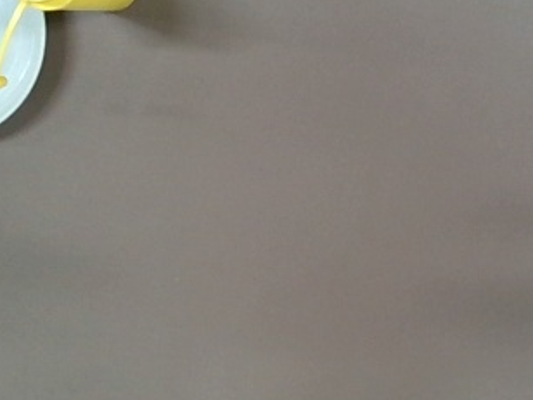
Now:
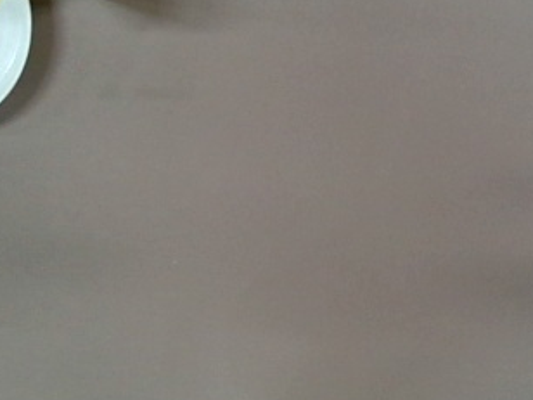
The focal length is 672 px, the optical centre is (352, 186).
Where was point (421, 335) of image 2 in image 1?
[420, 358]
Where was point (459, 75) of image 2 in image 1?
[465, 102]
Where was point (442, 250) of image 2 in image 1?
[443, 274]
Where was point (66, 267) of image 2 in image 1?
[67, 281]
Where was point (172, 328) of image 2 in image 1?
[171, 345]
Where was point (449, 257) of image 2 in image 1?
[449, 281]
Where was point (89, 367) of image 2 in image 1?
[85, 383]
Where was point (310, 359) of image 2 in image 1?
[308, 379]
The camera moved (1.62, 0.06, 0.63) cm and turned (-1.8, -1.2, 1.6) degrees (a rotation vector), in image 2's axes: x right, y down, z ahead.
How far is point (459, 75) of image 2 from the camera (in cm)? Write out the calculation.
Same point in image 1: (465, 102)
Lens distortion: small
With the camera's turn undone = (465, 102) rotated by (1.8, 1.2, -1.6) degrees = (477, 77)
Parallax in x = 477 - 459 = 18 px
Pixels from centre = 477 - 352 = 125 px
Depth = (focal length × move right - pixels from centre × move ahead) / parallax = (672 × 1.62 - 125 × 0.63) / 18 = (1088.64 - 78.75) / 18 = 1009.89 / 18 = 56.1 cm
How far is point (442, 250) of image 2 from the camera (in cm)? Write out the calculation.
Same point in image 1: (443, 274)
Lens distortion: small
With the camera's turn undone = (443, 274) rotated by (1.8, 1.2, -1.6) degrees = (459, 250)
Parallax in x = 459 - 442 = 17 px
Pixels from centre = 459 - 352 = 107 px
Depth = (focal length × move right - pixels from centre × move ahead) / parallax = (672 × 1.62 - 107 × 0.63) / 17 = (1088.64 - 67.41) / 17 = 1021.23 / 17 = 60.1 cm
